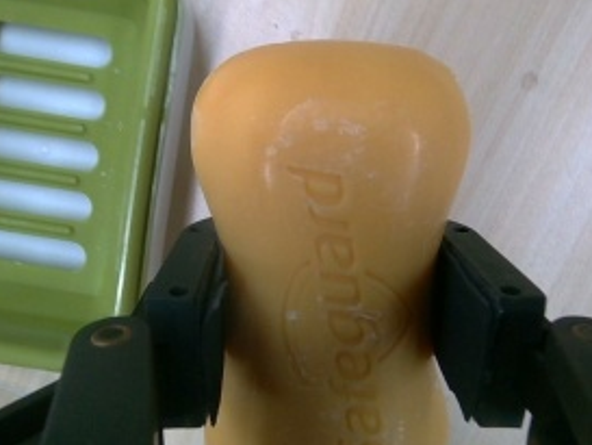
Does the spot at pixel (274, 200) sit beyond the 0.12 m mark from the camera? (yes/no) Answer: no
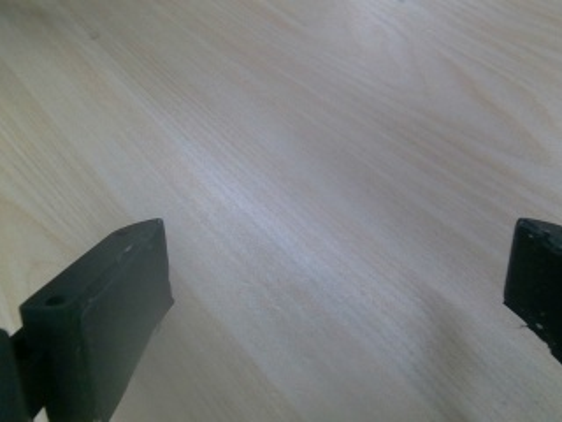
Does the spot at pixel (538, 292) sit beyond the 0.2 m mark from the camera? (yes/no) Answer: no
